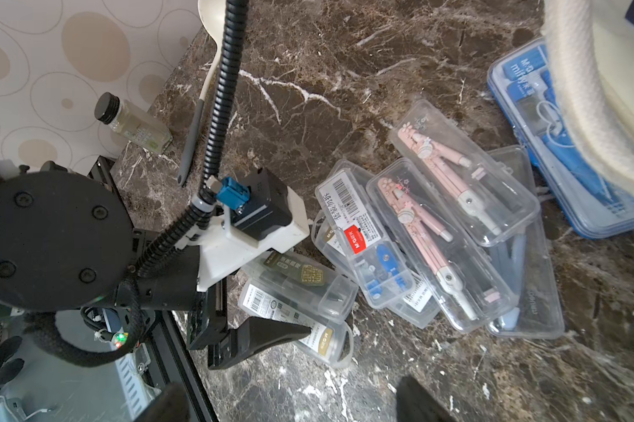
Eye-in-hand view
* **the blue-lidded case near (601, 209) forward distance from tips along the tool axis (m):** 0.120
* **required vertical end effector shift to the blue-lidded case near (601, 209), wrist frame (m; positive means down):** -0.013
